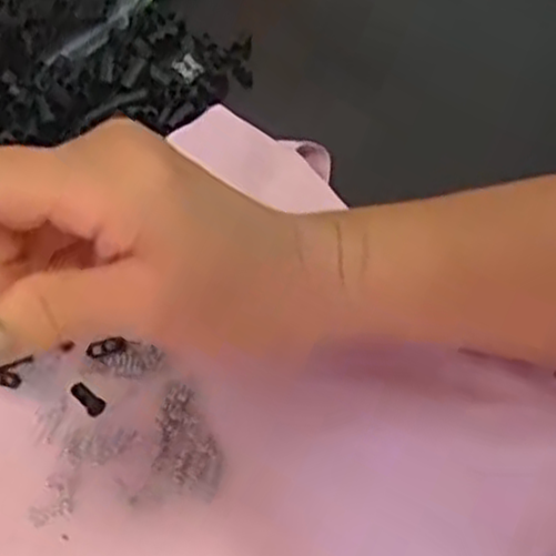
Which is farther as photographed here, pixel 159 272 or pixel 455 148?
pixel 455 148

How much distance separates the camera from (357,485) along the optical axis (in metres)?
0.305

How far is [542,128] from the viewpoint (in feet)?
1.801

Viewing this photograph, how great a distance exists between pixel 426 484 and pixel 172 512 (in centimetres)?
9.7

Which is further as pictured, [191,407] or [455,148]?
[455,148]

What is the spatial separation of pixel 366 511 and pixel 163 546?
0.253 ft

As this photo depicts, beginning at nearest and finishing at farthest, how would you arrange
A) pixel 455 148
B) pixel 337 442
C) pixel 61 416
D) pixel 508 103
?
1. pixel 337 442
2. pixel 61 416
3. pixel 508 103
4. pixel 455 148

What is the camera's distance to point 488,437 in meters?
0.317

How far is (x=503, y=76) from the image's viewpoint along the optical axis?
20.57 inches

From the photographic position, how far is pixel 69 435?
33.7cm

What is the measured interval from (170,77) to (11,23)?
0.330ft

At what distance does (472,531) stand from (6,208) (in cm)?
20.0

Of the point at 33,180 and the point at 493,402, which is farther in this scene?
the point at 493,402

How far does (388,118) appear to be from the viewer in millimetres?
602

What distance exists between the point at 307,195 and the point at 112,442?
0.460 feet

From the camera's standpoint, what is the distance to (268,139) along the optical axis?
1.307ft

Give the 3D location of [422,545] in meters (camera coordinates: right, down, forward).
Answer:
(0.053, 0.098, 0.301)

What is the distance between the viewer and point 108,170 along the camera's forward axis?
0.242 meters

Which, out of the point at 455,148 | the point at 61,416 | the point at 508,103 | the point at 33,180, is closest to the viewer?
the point at 33,180

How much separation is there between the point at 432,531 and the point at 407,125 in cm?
36.0

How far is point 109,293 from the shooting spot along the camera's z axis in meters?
0.249

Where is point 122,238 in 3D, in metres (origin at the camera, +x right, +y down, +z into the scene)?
(-0.046, -0.012, 0.248)

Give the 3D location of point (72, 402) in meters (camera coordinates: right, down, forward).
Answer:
(-0.086, 0.052, 0.344)
